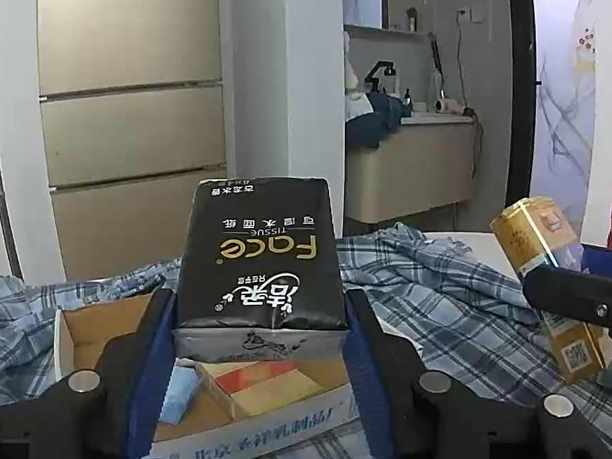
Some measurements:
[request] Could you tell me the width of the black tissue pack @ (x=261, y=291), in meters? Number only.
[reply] 0.044
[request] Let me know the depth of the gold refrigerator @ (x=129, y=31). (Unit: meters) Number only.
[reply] 1.069
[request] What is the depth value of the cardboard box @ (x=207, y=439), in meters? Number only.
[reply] 0.206
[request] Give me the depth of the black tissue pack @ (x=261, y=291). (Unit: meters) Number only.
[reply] 0.110
